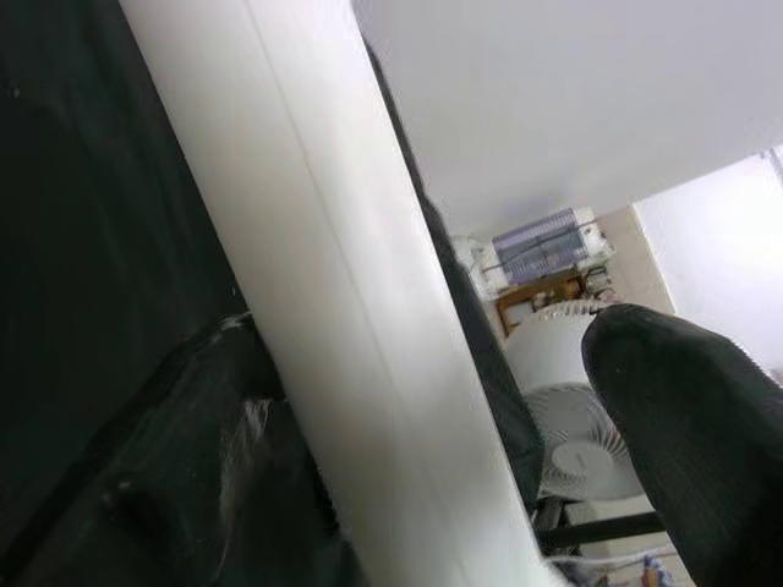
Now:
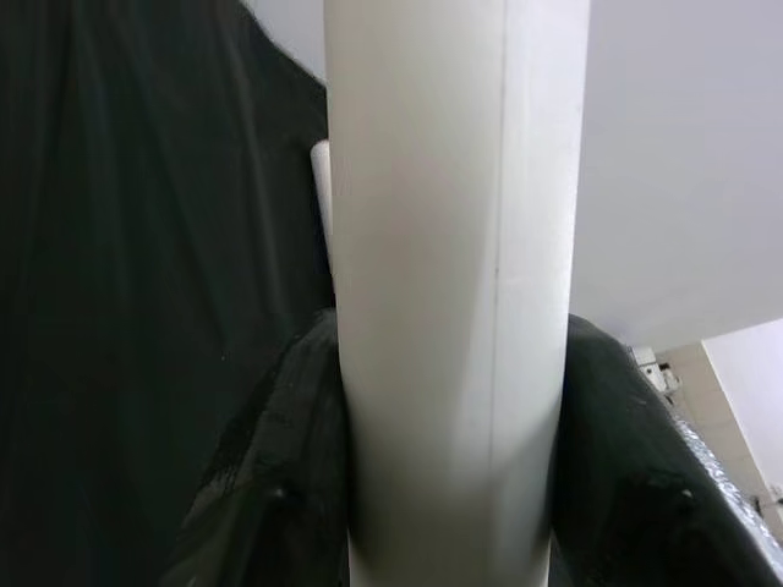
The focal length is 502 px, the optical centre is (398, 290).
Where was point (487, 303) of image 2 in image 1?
moved
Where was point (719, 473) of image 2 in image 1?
on the gripper
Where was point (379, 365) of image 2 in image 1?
moved
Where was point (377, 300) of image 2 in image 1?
moved
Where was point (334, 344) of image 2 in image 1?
on the gripper
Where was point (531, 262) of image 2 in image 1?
moved
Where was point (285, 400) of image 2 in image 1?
on the gripper
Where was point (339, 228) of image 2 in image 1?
moved
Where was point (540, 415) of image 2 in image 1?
moved
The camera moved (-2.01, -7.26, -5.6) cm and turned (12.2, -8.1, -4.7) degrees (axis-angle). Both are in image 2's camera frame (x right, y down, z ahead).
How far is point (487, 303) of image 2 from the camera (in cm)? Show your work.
In image 1: it moved, so can't triangulate
Depth: about 5.9 cm
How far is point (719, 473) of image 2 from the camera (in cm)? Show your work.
In image 1: it moves with the camera, so can't triangulate
Depth: about 5.6 cm
